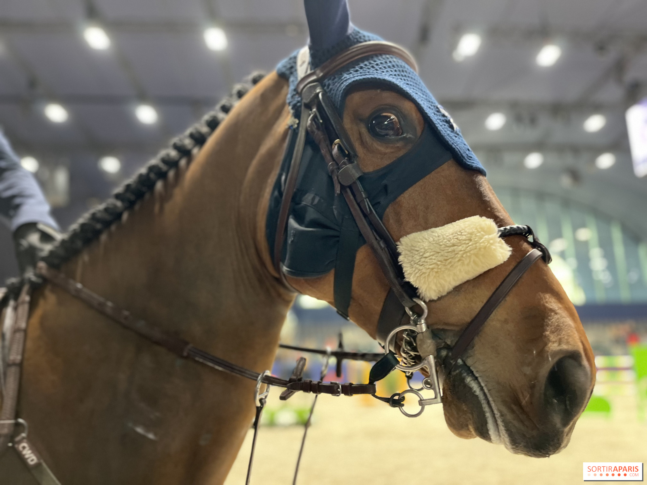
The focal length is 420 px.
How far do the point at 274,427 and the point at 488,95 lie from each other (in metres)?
8.96

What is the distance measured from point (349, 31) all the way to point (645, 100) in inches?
299

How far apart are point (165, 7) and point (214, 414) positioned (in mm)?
7564

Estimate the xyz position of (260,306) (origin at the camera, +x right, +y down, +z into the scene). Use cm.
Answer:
(-18, 18, 117)

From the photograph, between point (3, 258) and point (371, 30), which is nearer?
point (3, 258)

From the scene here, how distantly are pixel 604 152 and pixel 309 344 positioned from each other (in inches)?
491

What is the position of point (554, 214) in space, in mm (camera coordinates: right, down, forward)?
(11132, -1354, 20406)

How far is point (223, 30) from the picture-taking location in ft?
23.8

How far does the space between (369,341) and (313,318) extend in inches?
134

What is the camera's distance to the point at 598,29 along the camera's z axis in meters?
8.20

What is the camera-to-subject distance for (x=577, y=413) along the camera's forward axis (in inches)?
30.5

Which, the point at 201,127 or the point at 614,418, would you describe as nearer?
the point at 201,127

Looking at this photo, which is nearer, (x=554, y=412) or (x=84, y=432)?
(x=554, y=412)

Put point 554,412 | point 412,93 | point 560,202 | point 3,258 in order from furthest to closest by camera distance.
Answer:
point 560,202, point 3,258, point 412,93, point 554,412

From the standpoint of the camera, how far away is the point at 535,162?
1452 centimetres

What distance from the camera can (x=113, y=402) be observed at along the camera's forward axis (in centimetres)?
108

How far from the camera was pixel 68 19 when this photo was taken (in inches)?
281

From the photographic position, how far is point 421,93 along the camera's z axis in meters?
1.00

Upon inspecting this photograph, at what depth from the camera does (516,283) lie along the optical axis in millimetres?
829

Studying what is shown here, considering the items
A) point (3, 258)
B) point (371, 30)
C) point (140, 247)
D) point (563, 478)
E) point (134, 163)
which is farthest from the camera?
point (134, 163)

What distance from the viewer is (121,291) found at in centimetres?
120

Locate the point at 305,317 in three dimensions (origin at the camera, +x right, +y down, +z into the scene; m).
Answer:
(-0.77, 3.22, 18.19)

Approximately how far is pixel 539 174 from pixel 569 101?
7.78 meters
